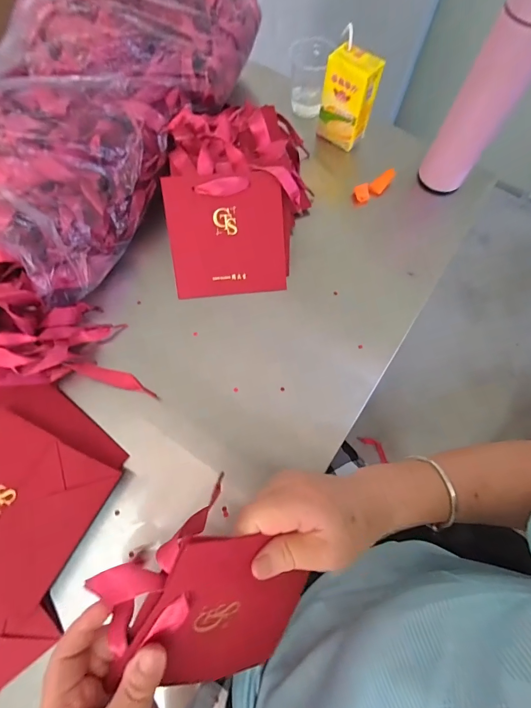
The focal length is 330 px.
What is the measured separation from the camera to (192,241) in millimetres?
410

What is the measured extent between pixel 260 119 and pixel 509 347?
49.91 inches

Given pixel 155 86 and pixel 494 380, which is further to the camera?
pixel 494 380

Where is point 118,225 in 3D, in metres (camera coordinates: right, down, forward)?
(-0.180, -0.158, 0.410)

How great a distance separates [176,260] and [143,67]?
252mm

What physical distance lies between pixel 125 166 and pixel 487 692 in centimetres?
53.5

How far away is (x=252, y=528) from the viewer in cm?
22.1

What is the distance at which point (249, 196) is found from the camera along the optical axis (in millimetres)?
403

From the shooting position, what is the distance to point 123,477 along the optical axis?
1.177 feet

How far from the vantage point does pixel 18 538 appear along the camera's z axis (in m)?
0.308

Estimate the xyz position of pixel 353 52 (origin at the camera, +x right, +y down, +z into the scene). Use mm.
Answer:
(116, -397, 437)

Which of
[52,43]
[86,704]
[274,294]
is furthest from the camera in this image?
[274,294]

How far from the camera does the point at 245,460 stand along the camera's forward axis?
0.937m

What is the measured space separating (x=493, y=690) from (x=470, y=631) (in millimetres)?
30

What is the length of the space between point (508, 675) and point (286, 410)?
81.0 centimetres

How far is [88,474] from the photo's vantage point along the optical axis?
0.329 m

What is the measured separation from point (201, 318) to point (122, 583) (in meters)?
0.767

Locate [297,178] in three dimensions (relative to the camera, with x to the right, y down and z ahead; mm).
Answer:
(44, -243, 462)

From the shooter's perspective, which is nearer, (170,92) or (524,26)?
(524,26)

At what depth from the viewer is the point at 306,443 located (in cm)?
95.1

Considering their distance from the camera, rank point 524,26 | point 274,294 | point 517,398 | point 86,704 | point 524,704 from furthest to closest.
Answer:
1. point 517,398
2. point 274,294
3. point 524,26
4. point 86,704
5. point 524,704

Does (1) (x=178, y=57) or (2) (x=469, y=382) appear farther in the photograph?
(2) (x=469, y=382)

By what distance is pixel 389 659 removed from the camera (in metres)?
0.200
